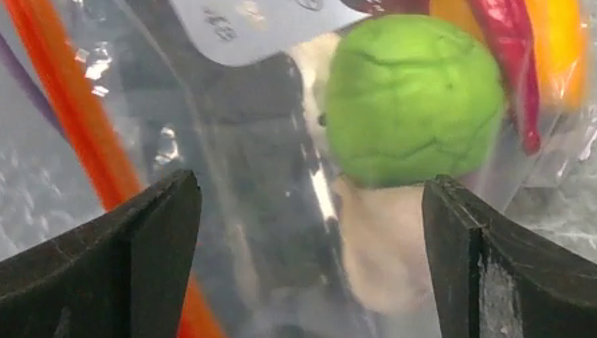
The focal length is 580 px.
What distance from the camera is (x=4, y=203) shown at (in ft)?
1.465

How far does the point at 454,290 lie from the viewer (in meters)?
0.109

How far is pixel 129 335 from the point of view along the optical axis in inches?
4.05

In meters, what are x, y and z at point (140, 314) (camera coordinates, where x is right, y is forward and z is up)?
(-0.028, 0.108, -0.026)

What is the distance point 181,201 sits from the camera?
0.441ft

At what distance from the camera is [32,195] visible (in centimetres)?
43.5

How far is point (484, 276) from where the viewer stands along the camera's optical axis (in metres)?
0.087

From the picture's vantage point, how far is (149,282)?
0.371 feet

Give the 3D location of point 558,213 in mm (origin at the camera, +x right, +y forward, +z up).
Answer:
(131, 289, -23)

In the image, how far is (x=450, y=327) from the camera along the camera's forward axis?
0.115 meters

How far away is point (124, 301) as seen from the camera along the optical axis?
100 millimetres
